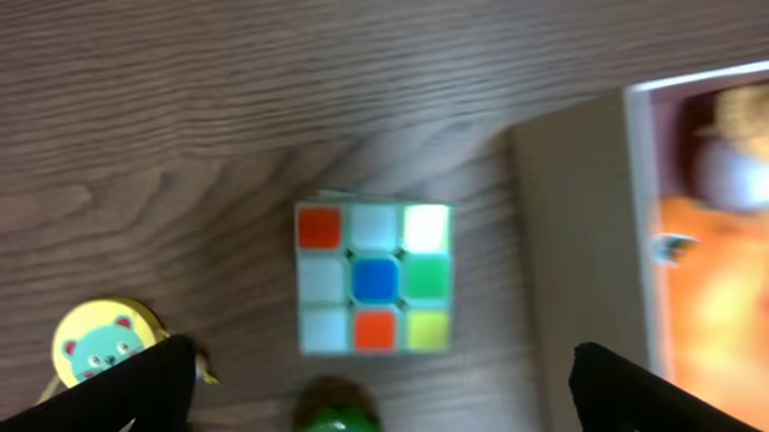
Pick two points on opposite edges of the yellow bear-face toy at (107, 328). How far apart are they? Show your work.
Actual size ≈ 5.0 cm
Endpoints: (51, 358), (148, 308)
Apparent size = √((148 − 51)² + (358 − 308)²) = 109 px
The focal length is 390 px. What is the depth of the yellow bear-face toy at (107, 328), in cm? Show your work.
Distance = focal length × actual size / apparent size = 390 × 5.0 / 109 = 17.9 cm
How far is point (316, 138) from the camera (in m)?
0.189
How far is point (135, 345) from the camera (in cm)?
18.6
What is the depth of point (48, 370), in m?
0.196
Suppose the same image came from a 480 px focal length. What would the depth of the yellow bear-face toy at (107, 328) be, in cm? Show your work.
Distance = focal length × actual size / apparent size = 480 × 5.0 / 109 = 22.0 cm
